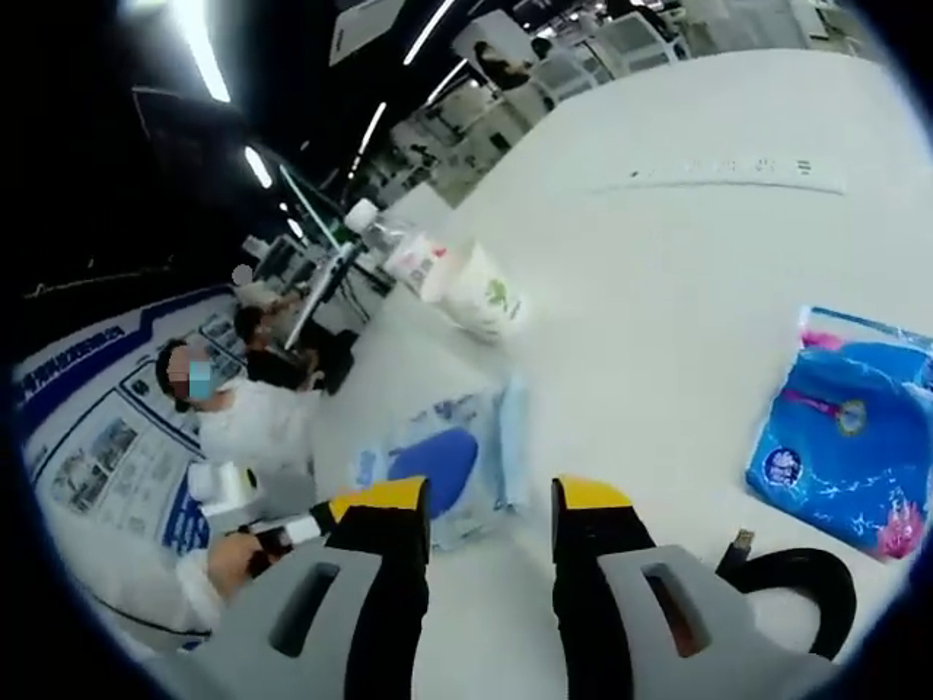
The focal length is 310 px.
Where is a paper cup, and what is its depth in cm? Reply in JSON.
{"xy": [464, 283], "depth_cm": 23.5}
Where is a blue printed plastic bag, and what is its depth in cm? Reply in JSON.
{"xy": [464, 444], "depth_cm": 22.7}
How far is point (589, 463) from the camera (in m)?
0.16
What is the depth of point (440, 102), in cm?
375.9
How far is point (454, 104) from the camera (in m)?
3.74
